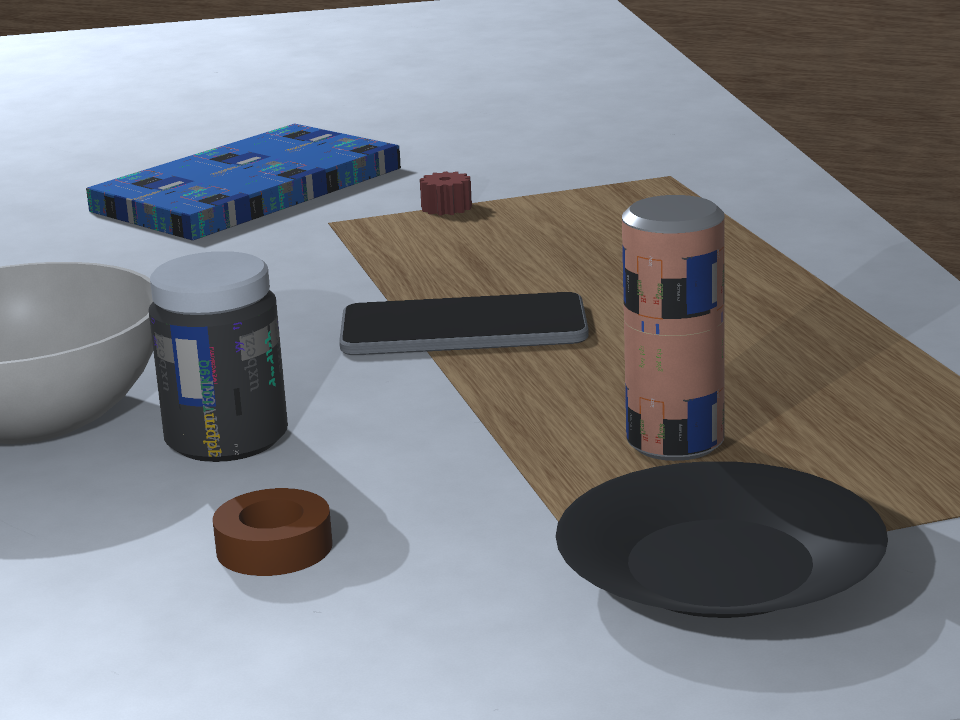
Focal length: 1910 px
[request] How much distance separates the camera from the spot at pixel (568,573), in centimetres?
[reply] 91.3 cm
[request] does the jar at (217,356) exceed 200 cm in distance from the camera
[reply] No
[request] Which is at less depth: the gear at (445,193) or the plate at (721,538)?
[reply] The plate
